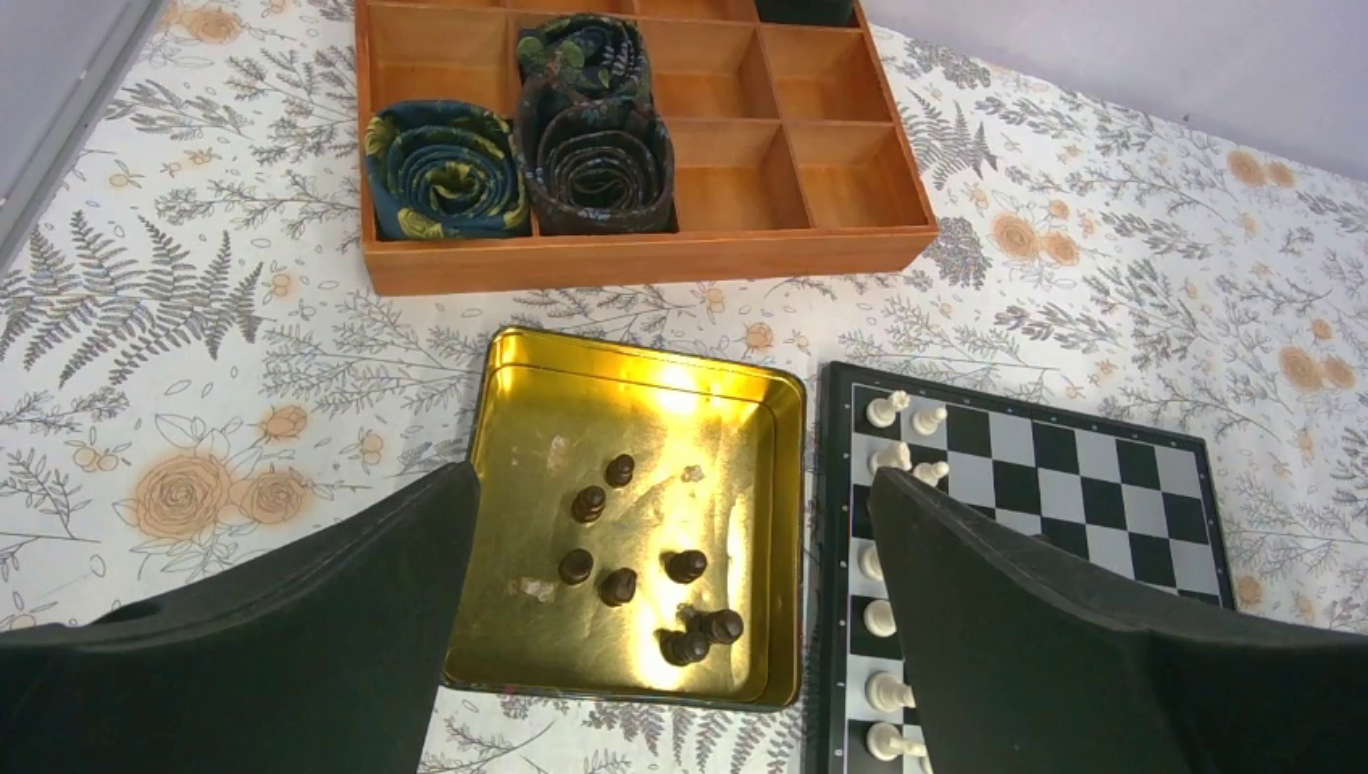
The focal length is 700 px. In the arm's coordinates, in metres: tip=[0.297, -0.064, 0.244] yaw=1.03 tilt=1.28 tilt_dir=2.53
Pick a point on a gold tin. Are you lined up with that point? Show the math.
Gold tin: at (533, 387)
Spot straight below the gripper: (578, 599)
Offset right in the picture ~ -0.033 m
Offset up in the picture ~ 0.113 m
Picture right, in the arm's axes = (cos(yaw), sin(yaw)) = (cos(1.03), sin(1.03)) = (0.515, 0.857)
Picture up, in the arm's axes = (-sin(yaw), cos(yaw)) = (-0.857, 0.515)
Move = offset right * picture right + offset up * picture up = -0.033 * (0.515, 0.857) + 0.113 * (-0.857, 0.515) = (-0.114, 0.030) m
Target = tip + move = (0.297, -0.064) + (-0.114, 0.030) = (0.183, -0.034) m
Distance to move = sqrt((-0.114)**2 + 0.030**2) = 0.118 m
Lined up (within 0.02 m)? 0.118 >= 0.02, so no
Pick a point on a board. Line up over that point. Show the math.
Board: at (1047, 468)
Spot straight below the gripper: (578, 599)
Offset right in the picture ~ 0.290 m
Offset up in the picture ~ 0.088 m
Picture right, in the arm's axes = (cos(yaw), sin(yaw)) = (cos(1.03), sin(1.03)) = (0.515, 0.857)
Picture up, in the arm's axes = (-sin(yaw), cos(yaw)) = (-0.857, 0.515)
Move = offset right * picture right + offset up * picture up = 0.290 * (0.515, 0.857) + 0.088 * (-0.857, 0.515) = (0.074, 0.294) m
Target = tip + move = (0.297, -0.064) + (0.074, 0.294) = (0.371, 0.230) m
Distance to move = sqrt(0.074**2 + 0.294**2) = 0.303 m
Lined up before moving (within 0.02 m)? 0.303 >= 0.02, so no
